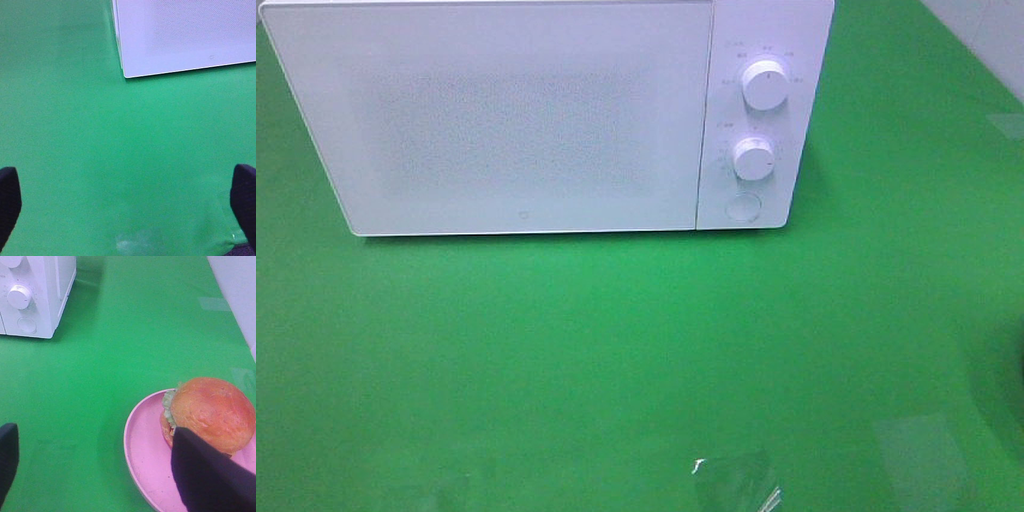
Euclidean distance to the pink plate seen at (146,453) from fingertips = 26.9 cm
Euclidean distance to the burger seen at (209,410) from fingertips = 22.4 cm
